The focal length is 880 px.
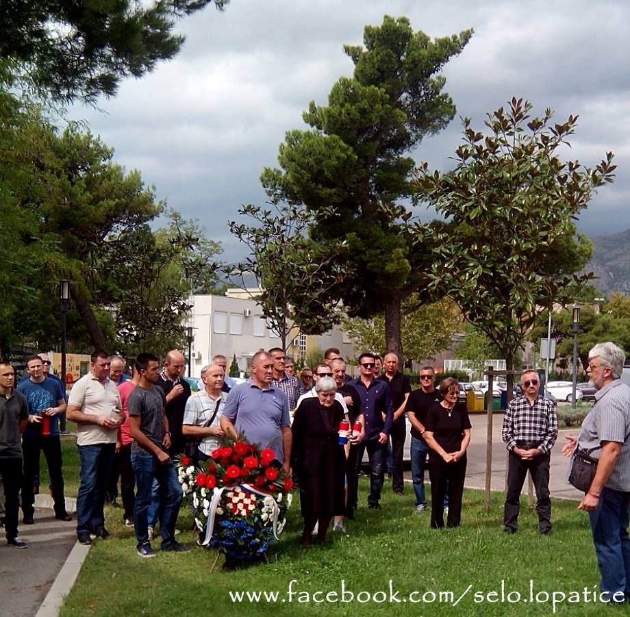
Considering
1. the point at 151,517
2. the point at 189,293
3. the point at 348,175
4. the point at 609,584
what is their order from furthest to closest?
1. the point at 189,293
2. the point at 348,175
3. the point at 151,517
4. the point at 609,584

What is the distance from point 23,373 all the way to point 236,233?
1158 cm

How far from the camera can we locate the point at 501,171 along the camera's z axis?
11297mm

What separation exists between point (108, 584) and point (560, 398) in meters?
48.7

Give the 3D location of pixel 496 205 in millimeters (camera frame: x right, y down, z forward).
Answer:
(2321, -1325, 11305)

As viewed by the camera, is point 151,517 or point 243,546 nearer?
point 243,546

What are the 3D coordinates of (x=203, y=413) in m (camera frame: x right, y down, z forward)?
(-1.20, 1.13, 9.49)

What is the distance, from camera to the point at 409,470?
55.9ft

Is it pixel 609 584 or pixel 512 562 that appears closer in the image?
pixel 609 584

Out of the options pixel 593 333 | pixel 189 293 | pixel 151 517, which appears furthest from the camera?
pixel 593 333

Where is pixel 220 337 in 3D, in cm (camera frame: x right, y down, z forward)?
(-761, 233, 7131)

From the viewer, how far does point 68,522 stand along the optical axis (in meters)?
10.7

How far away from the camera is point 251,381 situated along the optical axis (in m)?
8.97

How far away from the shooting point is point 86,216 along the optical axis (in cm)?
2862

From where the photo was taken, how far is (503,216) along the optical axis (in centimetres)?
1123

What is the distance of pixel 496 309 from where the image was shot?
11188 mm

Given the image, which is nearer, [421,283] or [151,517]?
[151,517]

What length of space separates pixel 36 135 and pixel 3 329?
4958 millimetres

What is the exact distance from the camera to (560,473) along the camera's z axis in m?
16.9

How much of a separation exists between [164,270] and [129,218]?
1819 centimetres

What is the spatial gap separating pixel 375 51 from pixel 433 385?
2598cm

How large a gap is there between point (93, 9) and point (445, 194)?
500 cm

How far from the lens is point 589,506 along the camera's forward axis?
6258mm
